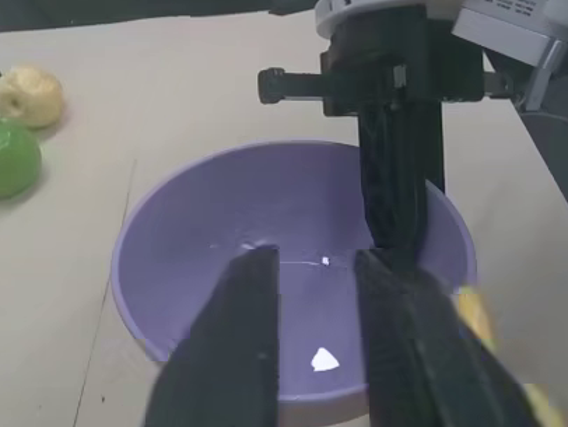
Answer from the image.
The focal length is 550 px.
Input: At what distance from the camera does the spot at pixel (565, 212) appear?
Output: 0.433 metres.
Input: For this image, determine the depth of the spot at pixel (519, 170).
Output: 0.471 metres.
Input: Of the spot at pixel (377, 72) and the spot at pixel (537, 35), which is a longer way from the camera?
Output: The spot at pixel (377, 72).
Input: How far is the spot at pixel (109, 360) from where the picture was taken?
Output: 0.365 metres.
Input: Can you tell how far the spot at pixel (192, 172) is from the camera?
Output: 0.239 metres.
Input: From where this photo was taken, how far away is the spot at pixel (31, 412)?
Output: 0.341 metres.
